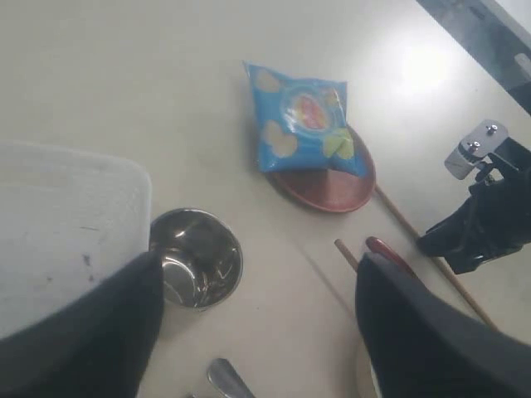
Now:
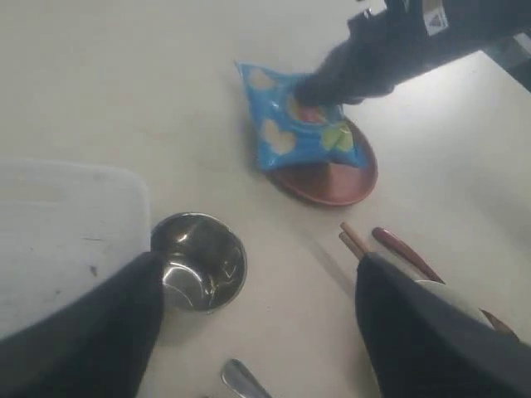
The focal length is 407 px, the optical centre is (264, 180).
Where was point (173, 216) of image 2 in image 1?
[173, 211]
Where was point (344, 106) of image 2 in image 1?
[347, 113]
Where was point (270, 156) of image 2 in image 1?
[270, 158]
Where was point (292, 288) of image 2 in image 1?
[284, 292]
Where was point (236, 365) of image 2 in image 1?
[223, 364]
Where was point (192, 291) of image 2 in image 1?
[184, 287]
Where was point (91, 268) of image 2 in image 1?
[85, 257]
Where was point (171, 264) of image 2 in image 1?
[166, 258]
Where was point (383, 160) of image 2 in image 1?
[382, 170]
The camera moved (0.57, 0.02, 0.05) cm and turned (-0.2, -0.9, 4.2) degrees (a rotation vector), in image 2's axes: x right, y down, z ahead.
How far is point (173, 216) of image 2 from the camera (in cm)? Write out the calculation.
Match in image 1: (173, 211)
Lens distortion: small
Without the rotation = (173, 211) rotated by (0.2, 0.9, -4.2) degrees = (182, 216)
Parallax in x = 182 - 173 = 9 px, too small to triangulate
Estimated depth ~ 26.7 cm
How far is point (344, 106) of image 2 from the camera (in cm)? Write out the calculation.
Match in image 1: (347, 113)
Lens distortion: small
Without the rotation = (347, 113) rotated by (0.2, 0.9, -4.2) degrees = (349, 105)
Parallax in x = 349 - 344 = 5 px, too small to triangulate
Estimated depth ~ 53.6 cm
